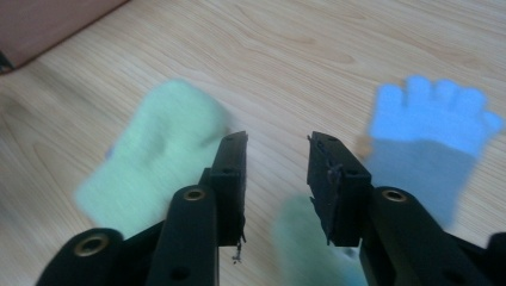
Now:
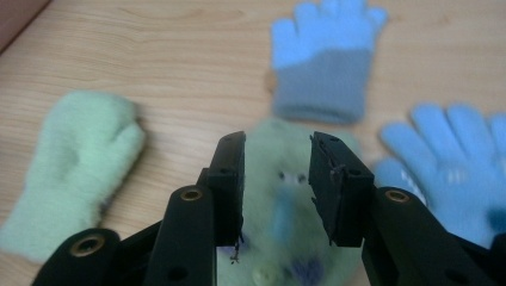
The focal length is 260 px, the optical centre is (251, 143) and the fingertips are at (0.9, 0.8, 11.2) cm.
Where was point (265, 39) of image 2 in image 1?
[368, 98]
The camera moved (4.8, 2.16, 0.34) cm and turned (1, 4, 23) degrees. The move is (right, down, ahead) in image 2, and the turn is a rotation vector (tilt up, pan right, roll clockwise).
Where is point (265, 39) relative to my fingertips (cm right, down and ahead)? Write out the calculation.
Same point in image 1: (368, 98)
Lens distortion: small
With the camera's turn undone = (368, 98) rotated by (-1, -4, -23) degrees = (322, 66)
Parallax in x = 322 − 265 = 57 px
Pixels from centre = 322 − 251 = 71 px
Depth = (focal length × move right − pixels from centre × move ahead) ÷ parallax = (260 × 4.8 − 71 × 0.34) ÷ 57 = (1248 − 24.14) ÷ 57 = 1223.86 ÷ 57 = 21.5 cm
Right of the camera = (x − centre x) × depth ÷ focal length = (265 − 251) × 21.5 ÷ 260 = 1.2 cm
Down from the camera = (y − centre y) × depth ÷ focal length = (39 − 143) × 21.5 ÷ 260 = -8.6 cm
Offset = (right, down, depth) − fingertips = (1.2, -8.6, 21.5) − (0.9, 0.8, 11.2) = (0.3, -9.4, 10.3) cm
Would closing now pinch that exact spot? no
